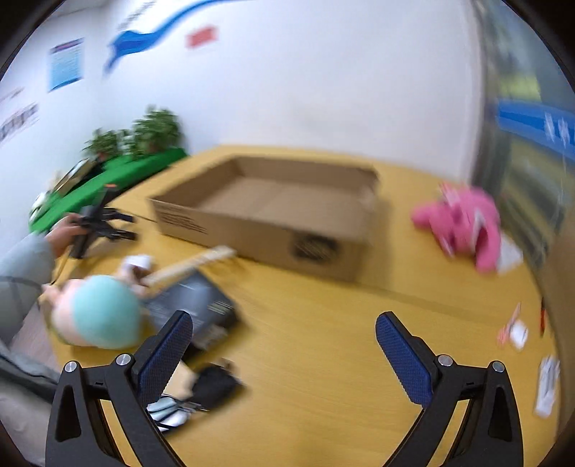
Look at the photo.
I'm trying to tell which is farther from the camera, the spot at pixel [224, 92] or the spot at pixel [323, 394]. Tell me briefly.
The spot at pixel [224, 92].

Between the spot at pixel [263, 343] and the spot at pixel [185, 83], which is nearer the lens? Answer in a sentence.
The spot at pixel [263, 343] is closer to the camera.

Camera distance of the spot at pixel [110, 315]? Roughly is fine. Answer in a sentence.
The depth is 8 inches.

Distance of the spot at pixel [110, 315] relative to the spot at pixel [185, 83]? Roughly is fine. Answer in a sentence.
It comes to 58 inches.

